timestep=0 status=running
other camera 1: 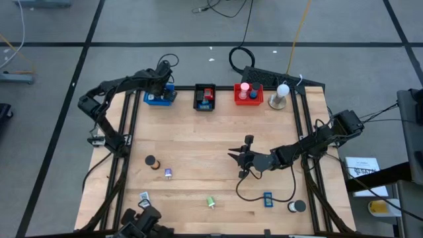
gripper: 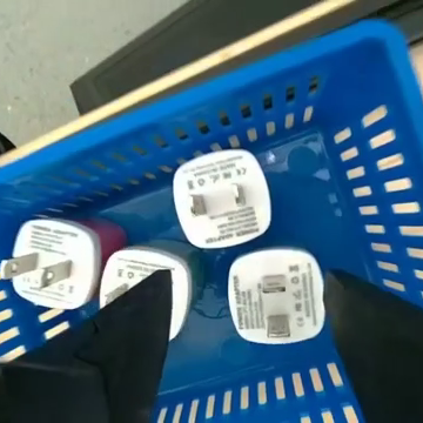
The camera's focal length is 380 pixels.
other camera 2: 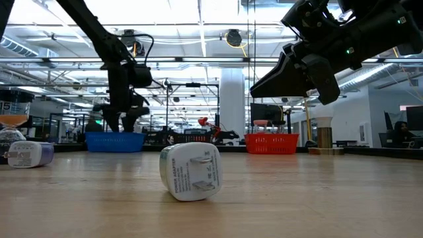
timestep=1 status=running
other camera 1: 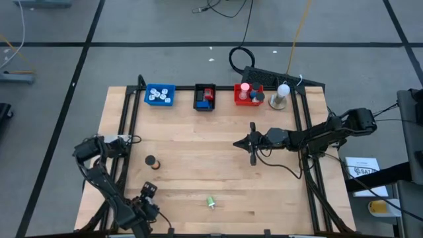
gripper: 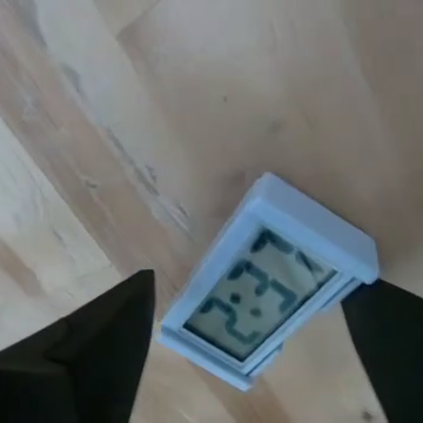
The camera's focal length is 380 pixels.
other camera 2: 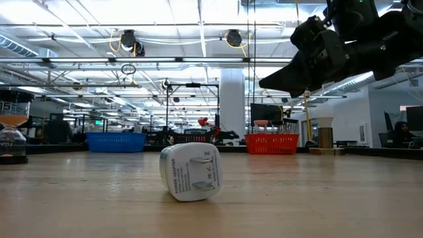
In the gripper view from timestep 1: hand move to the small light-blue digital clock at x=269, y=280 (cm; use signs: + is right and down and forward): +0.4, -0.8, -1.4
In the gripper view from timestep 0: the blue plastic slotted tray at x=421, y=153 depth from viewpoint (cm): 9.2
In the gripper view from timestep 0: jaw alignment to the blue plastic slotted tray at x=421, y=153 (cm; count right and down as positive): +4.1, -3.8
